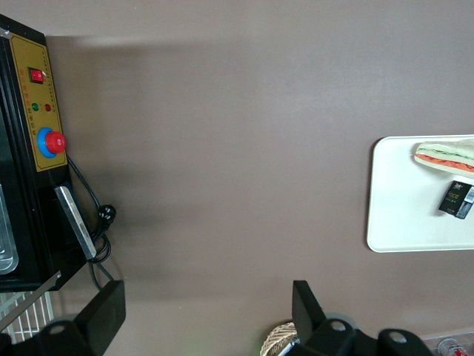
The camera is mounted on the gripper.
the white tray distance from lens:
61.9 cm
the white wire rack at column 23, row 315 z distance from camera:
63.0 cm
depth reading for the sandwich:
52.9 cm
